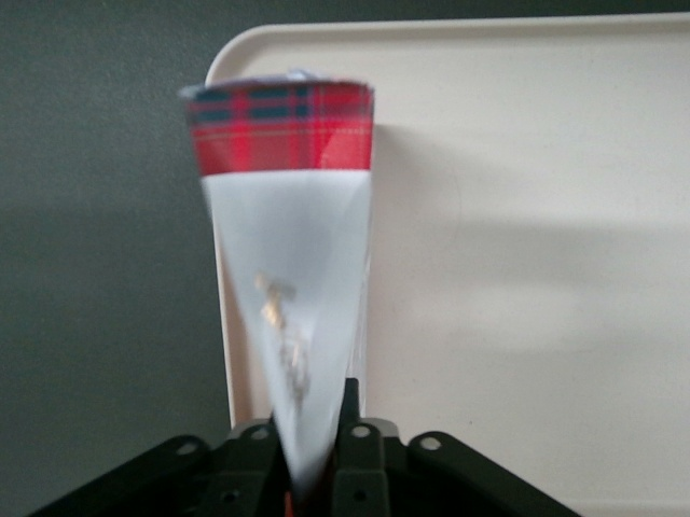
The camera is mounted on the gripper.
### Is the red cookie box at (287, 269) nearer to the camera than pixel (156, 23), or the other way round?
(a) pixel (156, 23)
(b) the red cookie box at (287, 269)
b

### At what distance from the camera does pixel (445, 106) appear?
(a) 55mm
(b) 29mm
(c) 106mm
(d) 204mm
d

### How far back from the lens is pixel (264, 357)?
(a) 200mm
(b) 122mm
b

